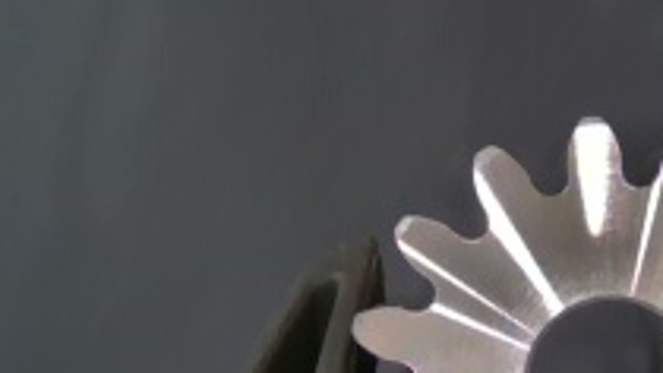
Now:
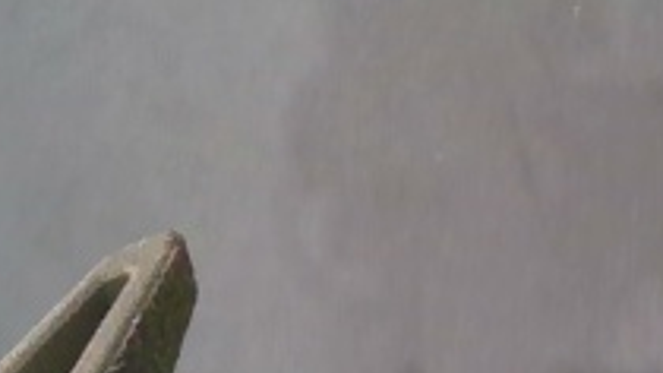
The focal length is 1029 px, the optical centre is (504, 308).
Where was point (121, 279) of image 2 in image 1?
on the gripper
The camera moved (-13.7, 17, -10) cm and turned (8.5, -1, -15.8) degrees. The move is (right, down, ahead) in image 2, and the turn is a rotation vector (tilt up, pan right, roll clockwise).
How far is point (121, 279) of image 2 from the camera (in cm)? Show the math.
Match in image 1: it moves with the camera, so can't triangulate
Depth by eye ~ 11.1 cm
